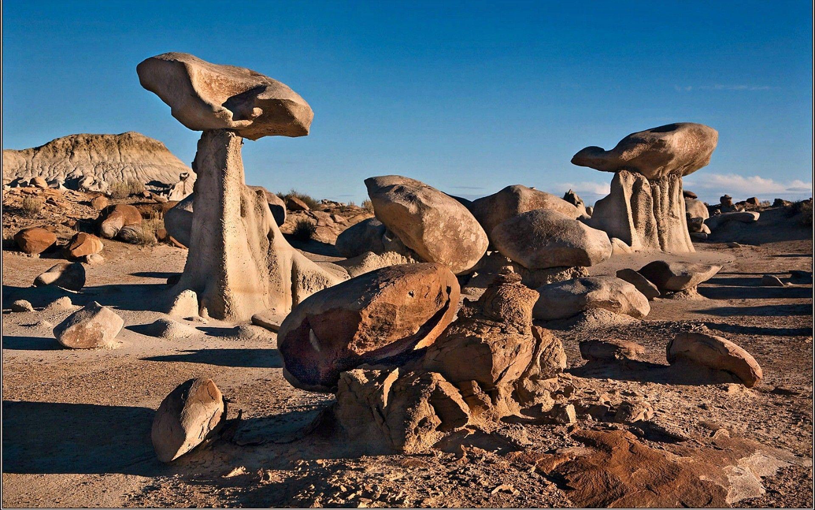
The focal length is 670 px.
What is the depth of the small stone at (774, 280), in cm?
1069.5
